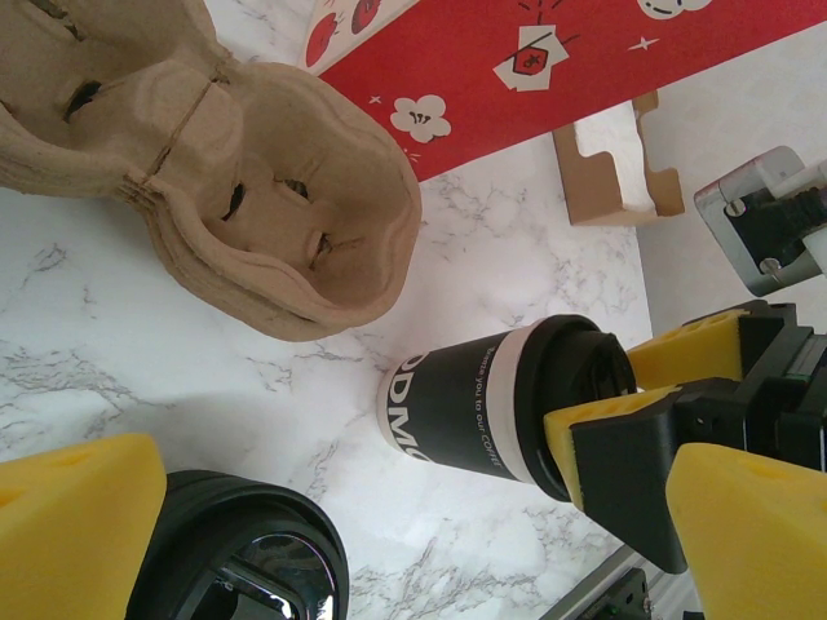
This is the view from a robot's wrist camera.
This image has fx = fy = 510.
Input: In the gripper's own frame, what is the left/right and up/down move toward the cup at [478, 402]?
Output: It's 2.9 centimetres to the right and 8.5 centimetres down in the gripper's frame.
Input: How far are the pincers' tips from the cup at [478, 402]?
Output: Distance from the fingertips to the cup at [478, 402]: 14.9 centimetres.
